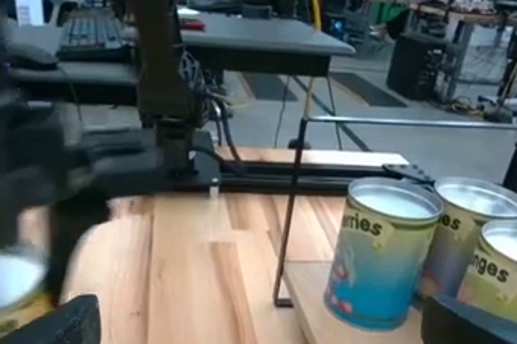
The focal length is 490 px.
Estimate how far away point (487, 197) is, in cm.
37.3
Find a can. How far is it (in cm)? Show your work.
Position in the image: (394, 210)
Opposite edges: (354, 323), (401, 181)
Apparent size = sqrt((401 - 354)^2 + (323 - 181)^2) = 150 px
Real size: about 11.3 cm
Distance from the camera = focal length * real size / apparent size = 490 * 11.3 / 150 = 36.9 cm
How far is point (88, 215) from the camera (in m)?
0.23
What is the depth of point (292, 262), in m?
0.45
